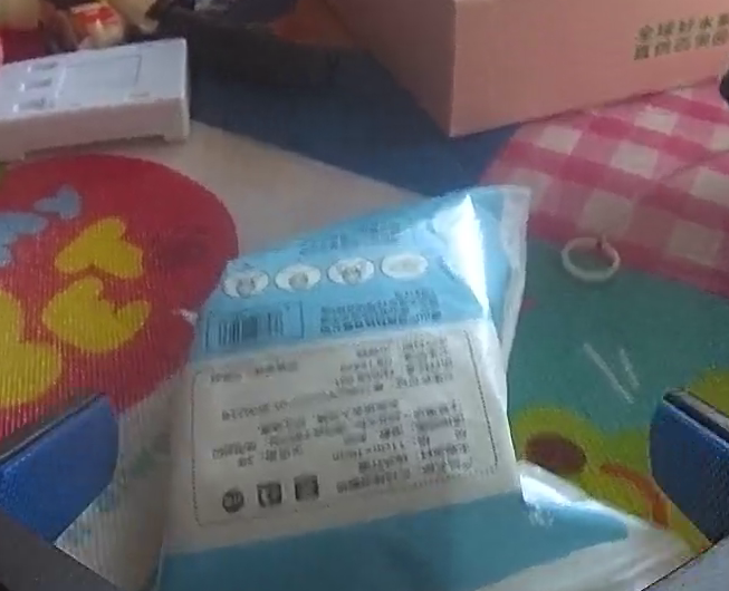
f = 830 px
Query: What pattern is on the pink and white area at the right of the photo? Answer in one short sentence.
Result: It has a checked gingham pattern.
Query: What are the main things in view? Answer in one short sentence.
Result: There is a plastic packet, a pink box, a white plastic object, a small ring and a colourful mat, with blue gripper fingers at the edges.
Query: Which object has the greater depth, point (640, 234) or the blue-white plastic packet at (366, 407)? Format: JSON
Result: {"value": "point (640, 234)"}
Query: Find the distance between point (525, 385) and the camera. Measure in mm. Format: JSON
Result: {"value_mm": 196}
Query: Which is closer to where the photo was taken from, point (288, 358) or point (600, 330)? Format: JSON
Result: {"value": "point (288, 358)"}
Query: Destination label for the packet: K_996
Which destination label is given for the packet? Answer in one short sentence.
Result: The packet's destination label is K_996.
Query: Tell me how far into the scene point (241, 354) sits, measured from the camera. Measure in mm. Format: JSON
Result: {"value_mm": 147}
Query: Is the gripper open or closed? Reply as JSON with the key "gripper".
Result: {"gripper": "open"}
